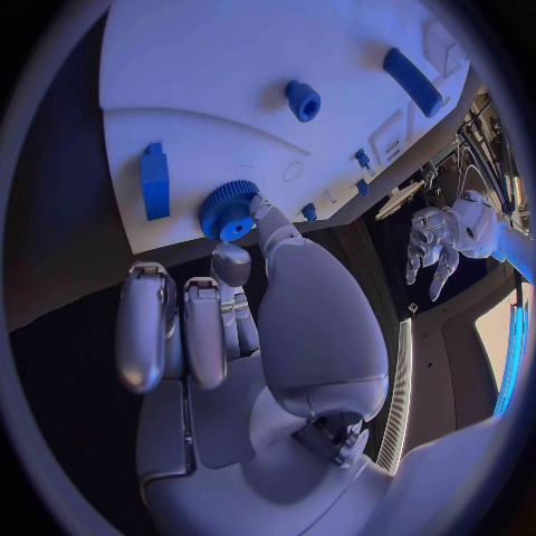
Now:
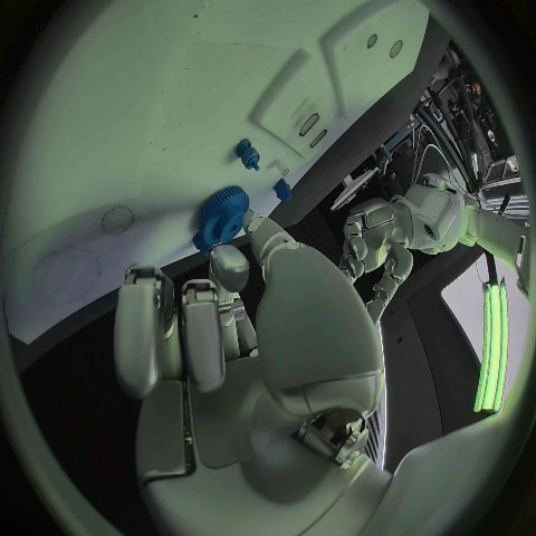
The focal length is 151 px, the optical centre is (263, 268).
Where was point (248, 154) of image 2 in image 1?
[362, 159]
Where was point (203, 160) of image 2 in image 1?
[341, 155]
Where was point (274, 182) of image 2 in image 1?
[357, 181]
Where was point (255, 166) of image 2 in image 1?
[365, 167]
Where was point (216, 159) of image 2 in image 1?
[345, 156]
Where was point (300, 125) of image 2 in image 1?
[387, 146]
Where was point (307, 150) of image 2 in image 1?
[383, 161]
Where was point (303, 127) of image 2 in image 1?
[387, 148]
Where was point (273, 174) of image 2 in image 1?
[359, 175]
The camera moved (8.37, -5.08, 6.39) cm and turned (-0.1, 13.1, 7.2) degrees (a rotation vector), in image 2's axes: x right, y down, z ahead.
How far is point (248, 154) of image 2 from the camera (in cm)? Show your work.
Same point in image 1: (362, 159)
Lens distortion: too large to triangulate
Depth: about 10.2 cm
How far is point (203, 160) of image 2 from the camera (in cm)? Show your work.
Same point in image 1: (341, 155)
Lens distortion: too large to triangulate
Depth: about 9.2 cm
